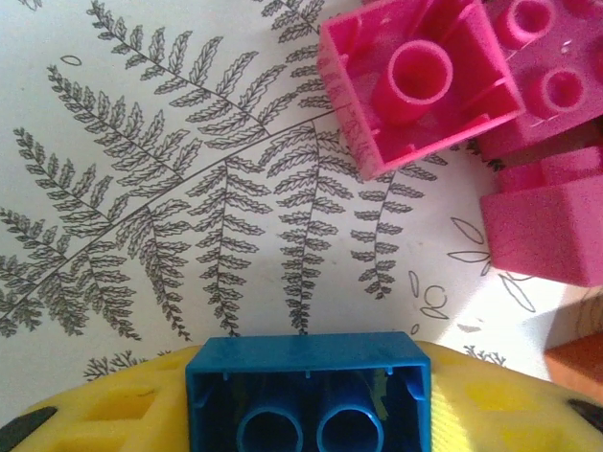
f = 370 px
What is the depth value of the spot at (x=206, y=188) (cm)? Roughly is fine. 10 cm
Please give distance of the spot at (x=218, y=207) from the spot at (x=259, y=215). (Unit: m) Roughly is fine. 0.01 m
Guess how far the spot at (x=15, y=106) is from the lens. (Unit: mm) 95 mm
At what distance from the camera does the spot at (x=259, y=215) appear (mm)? 96 mm
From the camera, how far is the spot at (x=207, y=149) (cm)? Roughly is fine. 10 cm
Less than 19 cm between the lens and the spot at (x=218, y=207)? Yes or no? Yes
